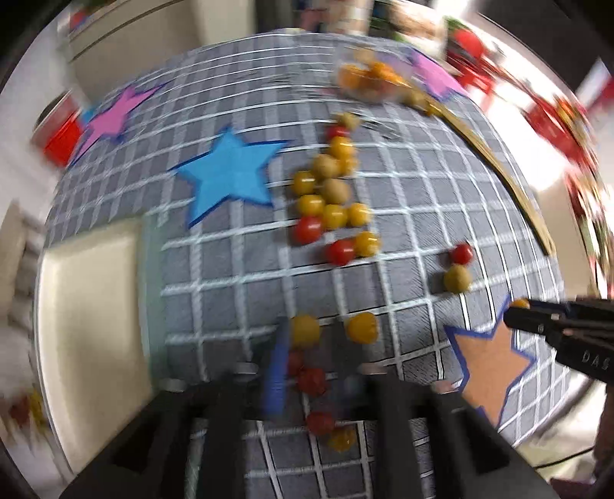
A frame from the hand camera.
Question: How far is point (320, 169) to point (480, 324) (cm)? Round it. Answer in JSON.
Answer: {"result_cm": 21}

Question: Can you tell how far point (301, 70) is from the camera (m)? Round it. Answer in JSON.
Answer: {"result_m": 0.28}

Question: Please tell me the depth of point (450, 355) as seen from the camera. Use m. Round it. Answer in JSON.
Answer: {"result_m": 0.17}

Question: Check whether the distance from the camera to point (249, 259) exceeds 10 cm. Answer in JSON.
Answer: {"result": true}

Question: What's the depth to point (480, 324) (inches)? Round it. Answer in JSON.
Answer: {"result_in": 7}

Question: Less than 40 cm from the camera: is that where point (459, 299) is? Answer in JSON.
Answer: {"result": true}

